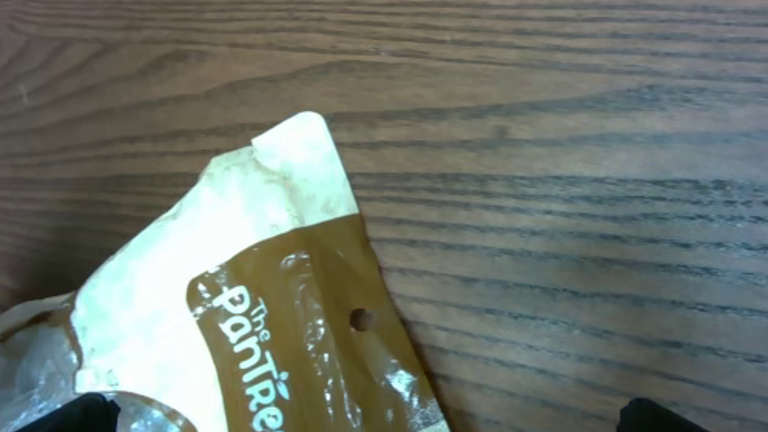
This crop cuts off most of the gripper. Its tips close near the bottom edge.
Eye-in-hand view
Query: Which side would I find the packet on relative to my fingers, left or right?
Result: Left.
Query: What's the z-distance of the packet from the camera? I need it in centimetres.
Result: 15.6 cm.
